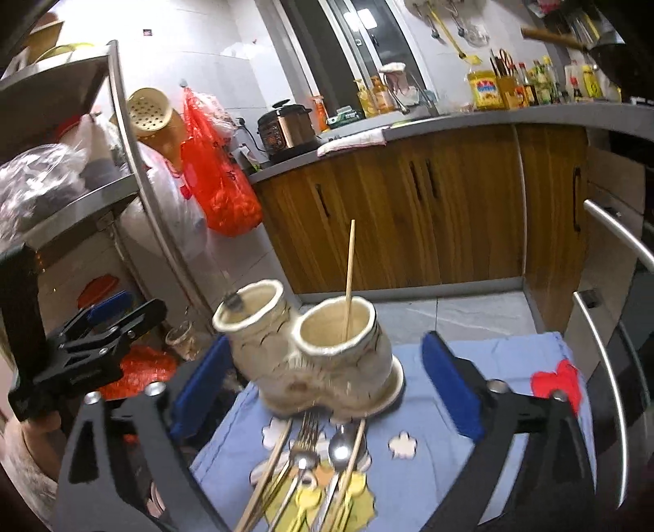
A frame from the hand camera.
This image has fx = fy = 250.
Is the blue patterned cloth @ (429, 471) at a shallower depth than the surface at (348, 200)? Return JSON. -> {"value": true}
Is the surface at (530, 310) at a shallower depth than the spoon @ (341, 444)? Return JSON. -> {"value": false}
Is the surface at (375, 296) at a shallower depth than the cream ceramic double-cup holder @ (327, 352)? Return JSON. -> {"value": false}
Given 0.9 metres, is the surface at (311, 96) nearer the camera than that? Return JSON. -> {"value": false}
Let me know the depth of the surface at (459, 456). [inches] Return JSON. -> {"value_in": 6.4}
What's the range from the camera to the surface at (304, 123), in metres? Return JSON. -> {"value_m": 1.085}
